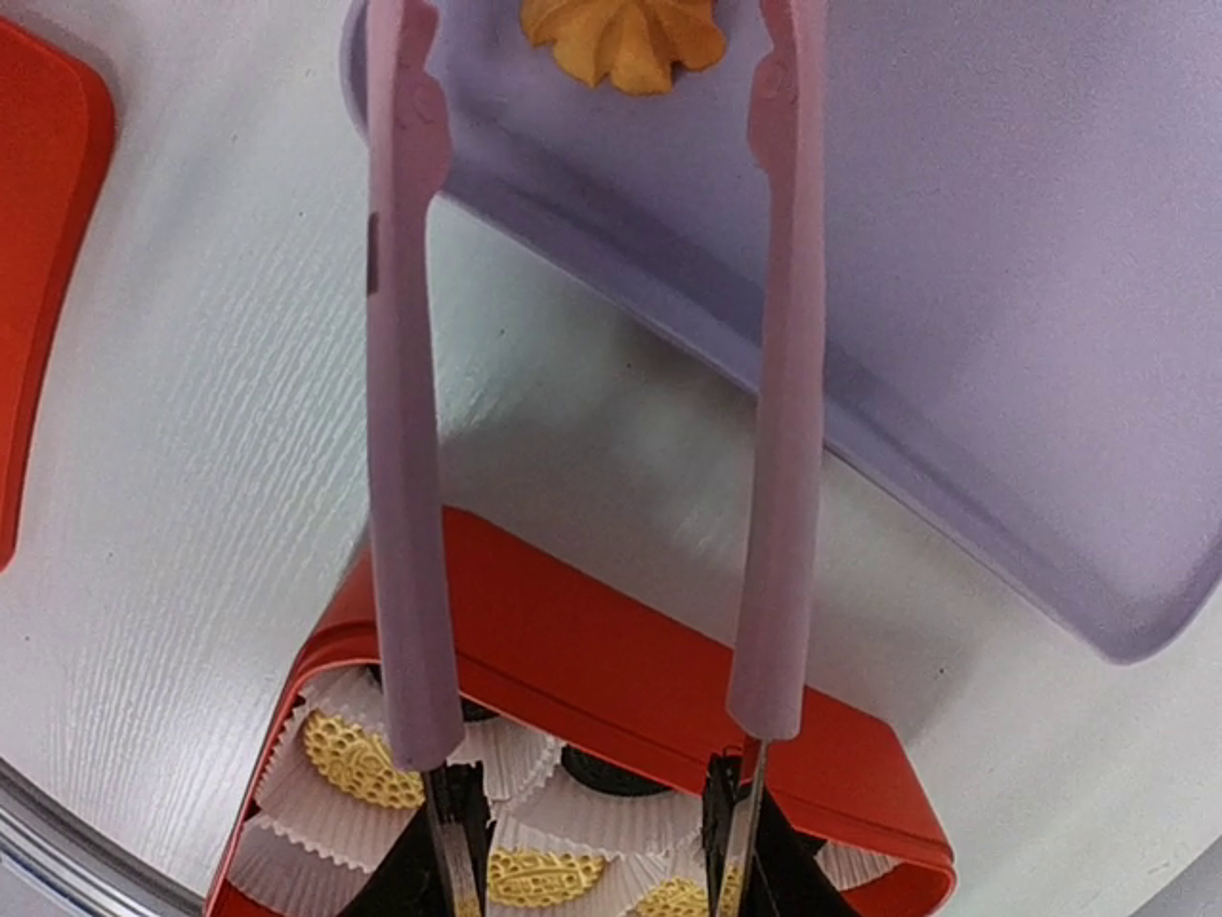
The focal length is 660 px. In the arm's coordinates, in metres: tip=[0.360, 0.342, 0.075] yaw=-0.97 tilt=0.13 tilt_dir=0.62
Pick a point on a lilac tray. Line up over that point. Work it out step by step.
Lilac tray: pixel (993, 249)
Going straight down, the gripper lands at: (592, 663)
Gap right in the image ≈ 0.098 m
Gap up in the image ≈ 0.083 m
Image right, in the arm's axes = (cos(yaw), sin(yaw)) = (cos(-0.97), sin(-0.97)) = (0.565, -0.825)
Image up, in the arm's axes = (-sin(yaw), cos(yaw)) = (0.825, 0.565)
Move = gap right × image right + gap up × image up = 0.098 × (0.565, -0.825) + 0.083 × (0.825, 0.565) = (0.124, -0.034) m
Goal = tip + move = (0.360, 0.342) + (0.124, -0.034) = (0.484, 0.308) m
Length of the move = √(0.124² + (-0.034)²) = 0.129 m
Lined up already (within 0.02 m)? 0.129 ≥ 0.02, so no
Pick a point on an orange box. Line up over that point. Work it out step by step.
Orange box: pixel (631, 660)
Going straight down, the gripper lands at: (592, 663)
Gap right in the image ≈ 0.009 m
Gap up in the image ≈ -0.010 m
Image right, in the arm's axes = (cos(yaw), sin(yaw)) = (cos(-0.97), sin(-0.97)) = (0.565, -0.825)
Image up, in the arm's axes = (-sin(yaw), cos(yaw)) = (0.825, 0.565)
Move = gap right × image right + gap up × image up = 0.009 × (0.565, -0.825) + (-0.010) × (0.825, 0.565) = (-0.003, -0.013) m
Goal = tip + move = (0.360, 0.342) + (-0.003, -0.013) = (0.357, 0.329) m
Length of the move = √((-0.003)² + (-0.013)²) = 0.013 m
Lined up already (within 0.02 m)? 0.013 < 0.02, so yes
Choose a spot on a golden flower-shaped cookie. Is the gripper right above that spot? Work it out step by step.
Golden flower-shaped cookie: pixel (625, 39)
Going straight down, the gripper lands at: (592, 663)
Gap right in the image ≈ 0.008 m
Gap up in the image ≈ 0.121 m
Image right, in the arm's axes = (cos(yaw), sin(yaw)) = (cos(-0.97), sin(-0.97)) = (0.565, -0.825)
Image up, in the arm's axes = (-sin(yaw), cos(yaw)) = (0.825, 0.565)
Move = gap right × image right + gap up × image up = 0.008 × (0.565, -0.825) + 0.121 × (0.825, 0.565) = (0.104, 0.062) m
Goal = tip + move = (0.360, 0.342) + (0.104, 0.062) = (0.464, 0.404) m
Length of the move = √(0.104² + 0.062²) = 0.121 m
Lined up (within 0.02 m)? 0.121 ≥ 0.02, so no
